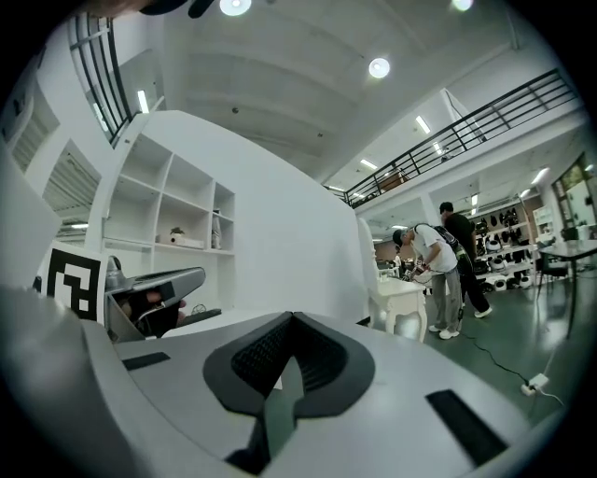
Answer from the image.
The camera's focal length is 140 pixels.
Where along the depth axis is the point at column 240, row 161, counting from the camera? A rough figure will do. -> It's roughly 1.6 metres from the lens.
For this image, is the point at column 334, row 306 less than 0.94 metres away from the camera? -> Nope
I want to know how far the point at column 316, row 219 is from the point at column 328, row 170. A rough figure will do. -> I get 4.7 metres.
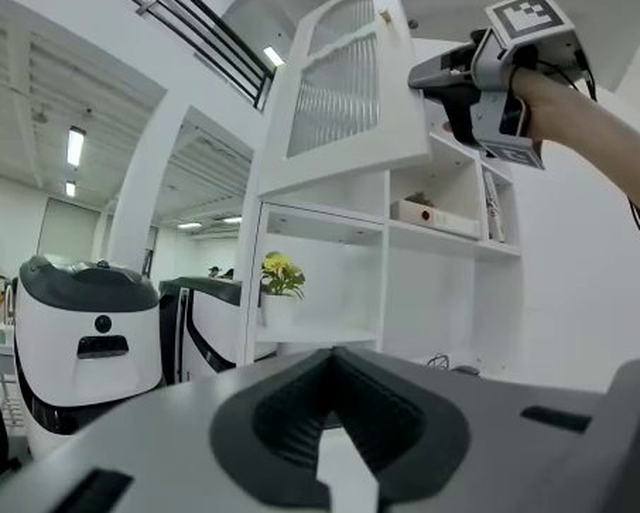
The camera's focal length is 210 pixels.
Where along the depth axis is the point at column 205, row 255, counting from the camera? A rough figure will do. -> It's roughly 5.6 metres from the lens.
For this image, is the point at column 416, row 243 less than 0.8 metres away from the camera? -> Yep
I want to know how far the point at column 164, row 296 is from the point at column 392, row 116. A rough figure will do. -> I get 1.4 metres.
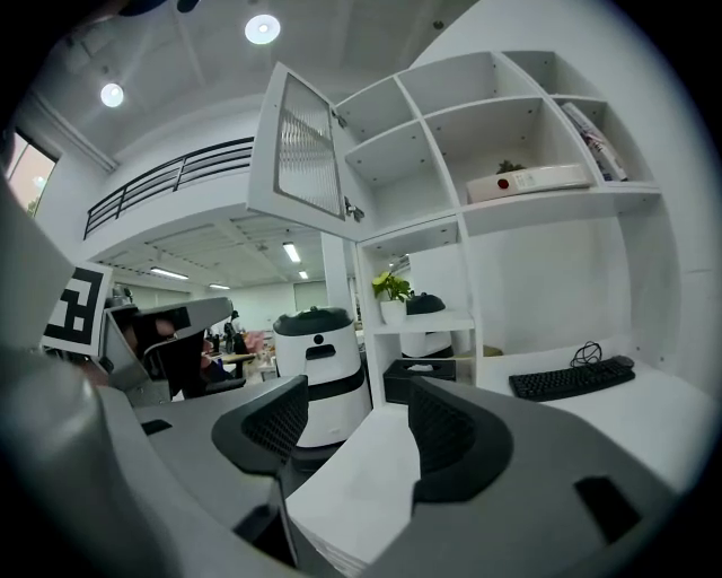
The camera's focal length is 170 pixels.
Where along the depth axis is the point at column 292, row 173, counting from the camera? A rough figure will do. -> It's roughly 0.3 metres from the lens.
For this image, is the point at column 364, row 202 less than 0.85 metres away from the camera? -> Yep
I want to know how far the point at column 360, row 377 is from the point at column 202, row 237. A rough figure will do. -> I get 3.6 metres.
